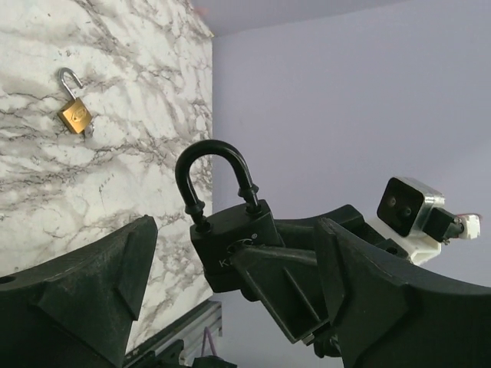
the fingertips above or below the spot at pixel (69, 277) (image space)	above
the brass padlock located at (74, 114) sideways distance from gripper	0.205 meters to the left
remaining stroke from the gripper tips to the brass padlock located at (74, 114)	0.221 meters
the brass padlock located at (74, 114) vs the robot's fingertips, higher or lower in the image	higher
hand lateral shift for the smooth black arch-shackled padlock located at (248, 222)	0.007 meters to the right
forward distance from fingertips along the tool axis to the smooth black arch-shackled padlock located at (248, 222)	0.019 meters
